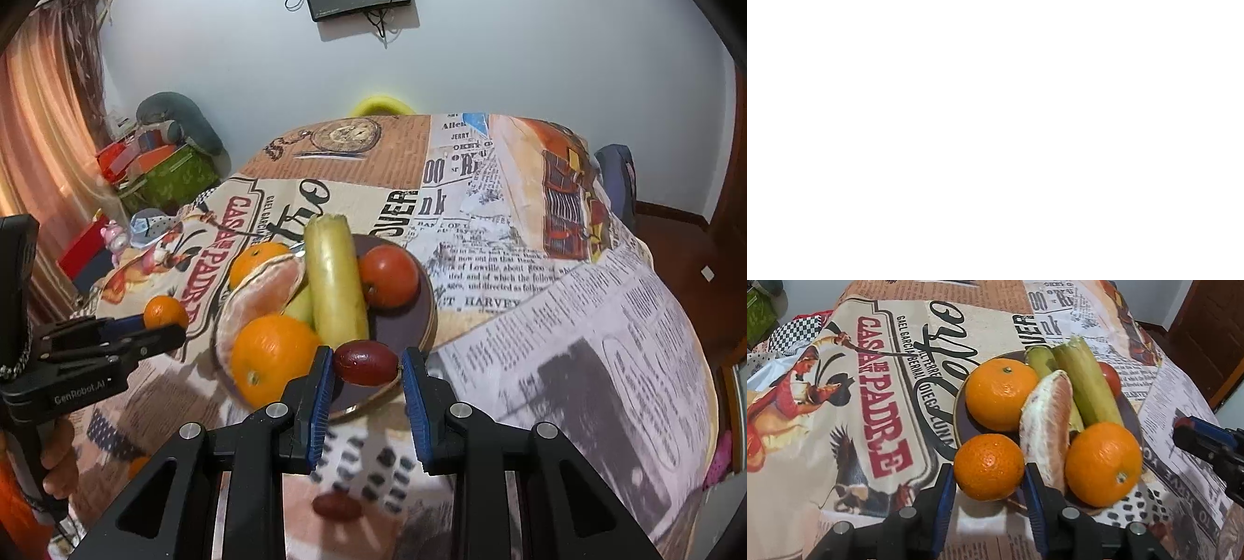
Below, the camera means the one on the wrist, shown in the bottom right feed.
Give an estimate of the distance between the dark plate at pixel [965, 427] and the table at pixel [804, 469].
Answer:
161 millimeters.
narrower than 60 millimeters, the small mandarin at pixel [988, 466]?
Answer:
Yes.
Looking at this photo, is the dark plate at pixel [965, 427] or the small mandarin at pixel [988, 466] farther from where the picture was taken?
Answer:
The dark plate.
